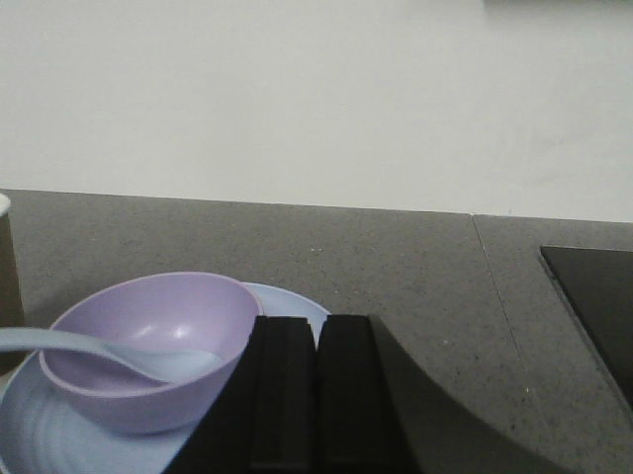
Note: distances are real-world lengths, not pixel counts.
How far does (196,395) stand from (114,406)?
0.136ft

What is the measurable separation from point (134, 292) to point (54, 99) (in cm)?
47.1

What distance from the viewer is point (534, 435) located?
310 millimetres

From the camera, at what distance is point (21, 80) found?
2.298 ft

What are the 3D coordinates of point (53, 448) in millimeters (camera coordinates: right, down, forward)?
(-152, 130, 285)

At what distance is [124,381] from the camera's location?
320mm

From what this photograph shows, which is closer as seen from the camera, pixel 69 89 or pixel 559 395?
pixel 559 395

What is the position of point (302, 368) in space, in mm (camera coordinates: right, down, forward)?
(-3, 28, 93)

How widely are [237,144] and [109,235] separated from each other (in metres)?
0.205

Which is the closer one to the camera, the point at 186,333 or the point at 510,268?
the point at 186,333

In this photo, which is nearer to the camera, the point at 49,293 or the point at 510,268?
the point at 49,293

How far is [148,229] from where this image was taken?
2.008 ft

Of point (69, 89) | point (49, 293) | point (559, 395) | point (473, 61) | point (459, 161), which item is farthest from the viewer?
point (69, 89)

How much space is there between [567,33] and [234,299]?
48.8cm

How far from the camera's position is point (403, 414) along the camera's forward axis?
0.075 meters

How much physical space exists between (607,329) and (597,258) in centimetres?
14.2

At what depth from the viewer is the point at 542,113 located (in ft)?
1.981

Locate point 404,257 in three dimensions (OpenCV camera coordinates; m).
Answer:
(0.094, 0.038, 0.541)

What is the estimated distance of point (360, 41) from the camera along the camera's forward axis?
0.606m

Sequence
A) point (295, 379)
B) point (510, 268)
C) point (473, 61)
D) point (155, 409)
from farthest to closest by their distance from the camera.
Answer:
point (473, 61), point (510, 268), point (155, 409), point (295, 379)

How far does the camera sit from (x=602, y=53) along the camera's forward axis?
0.572m

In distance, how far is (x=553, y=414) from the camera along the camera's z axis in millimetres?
328

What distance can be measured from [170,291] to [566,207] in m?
0.514
